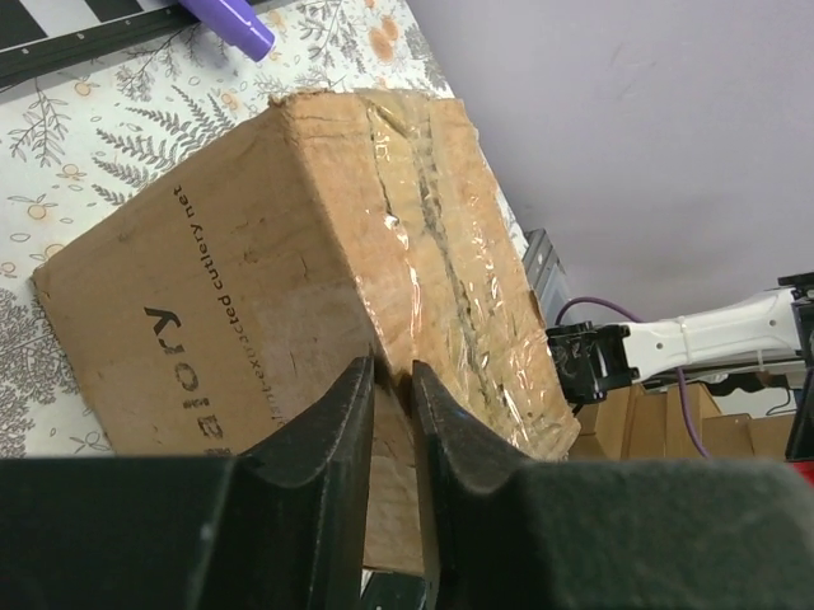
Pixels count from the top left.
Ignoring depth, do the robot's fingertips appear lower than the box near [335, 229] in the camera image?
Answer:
yes
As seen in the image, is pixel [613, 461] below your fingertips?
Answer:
yes
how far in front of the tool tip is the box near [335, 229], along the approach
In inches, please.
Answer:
0.8
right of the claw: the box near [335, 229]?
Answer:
no
